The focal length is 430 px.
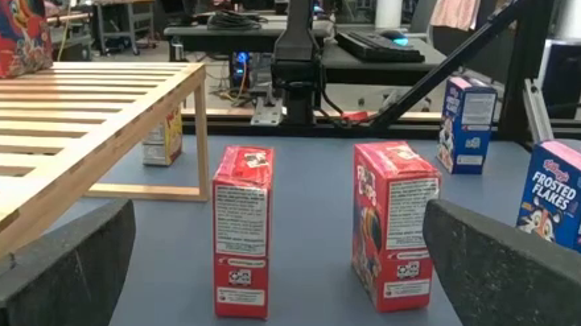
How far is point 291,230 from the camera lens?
18.50 inches

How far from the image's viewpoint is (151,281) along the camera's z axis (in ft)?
1.241

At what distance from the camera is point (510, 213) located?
52.3cm

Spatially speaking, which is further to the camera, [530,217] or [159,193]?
[159,193]

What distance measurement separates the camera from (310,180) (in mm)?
595

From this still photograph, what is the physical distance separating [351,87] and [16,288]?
3.660 feet

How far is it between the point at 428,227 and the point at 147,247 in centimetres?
37.0

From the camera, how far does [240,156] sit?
13.05 inches

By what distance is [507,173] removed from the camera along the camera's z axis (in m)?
0.630

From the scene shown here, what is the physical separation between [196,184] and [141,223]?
0.115 m

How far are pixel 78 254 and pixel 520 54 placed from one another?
77.8cm

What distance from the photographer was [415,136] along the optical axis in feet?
2.516

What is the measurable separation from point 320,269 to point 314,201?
5.48 inches

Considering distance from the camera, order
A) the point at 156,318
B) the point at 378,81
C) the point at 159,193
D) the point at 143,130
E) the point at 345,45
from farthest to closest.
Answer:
the point at 345,45 > the point at 378,81 > the point at 159,193 > the point at 156,318 > the point at 143,130

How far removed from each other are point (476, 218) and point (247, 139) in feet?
2.169

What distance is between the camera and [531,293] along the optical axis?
78 mm

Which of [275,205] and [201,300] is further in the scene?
[275,205]

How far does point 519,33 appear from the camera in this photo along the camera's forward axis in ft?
2.301

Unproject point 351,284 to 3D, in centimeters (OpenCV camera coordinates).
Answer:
(5.3, 10.7, 39.0)

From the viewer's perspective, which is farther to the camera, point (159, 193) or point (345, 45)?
point (345, 45)

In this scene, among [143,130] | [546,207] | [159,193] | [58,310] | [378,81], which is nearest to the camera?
[58,310]

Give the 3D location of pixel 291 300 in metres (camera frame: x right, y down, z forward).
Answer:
(-0.001, 0.115, 0.365)

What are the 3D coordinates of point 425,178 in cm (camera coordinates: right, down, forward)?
(9.5, 1.1, 31.8)
